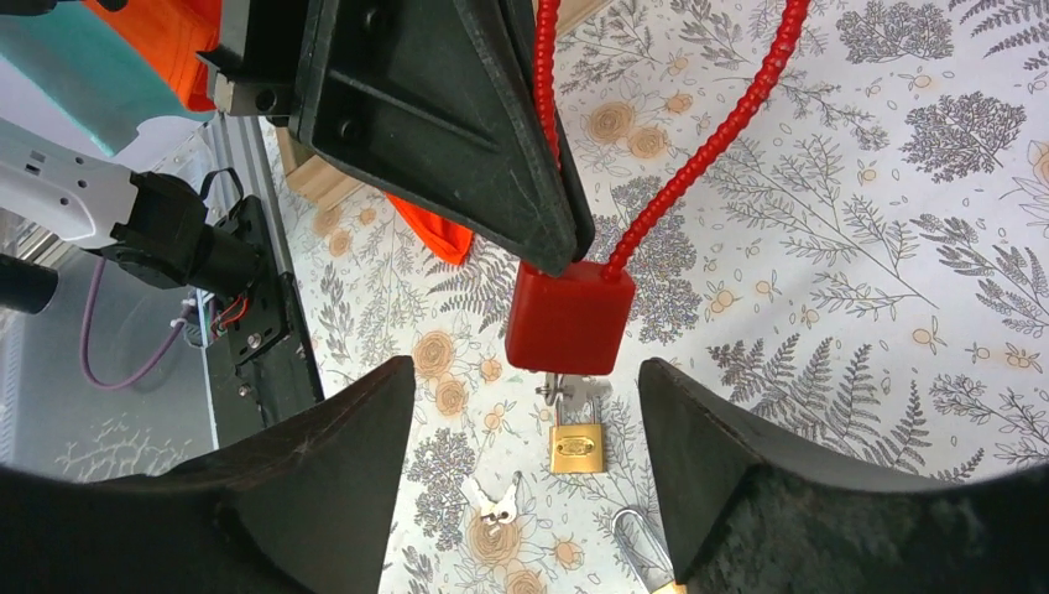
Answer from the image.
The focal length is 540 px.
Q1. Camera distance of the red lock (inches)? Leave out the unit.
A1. 6.0

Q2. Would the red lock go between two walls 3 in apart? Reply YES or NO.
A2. YES

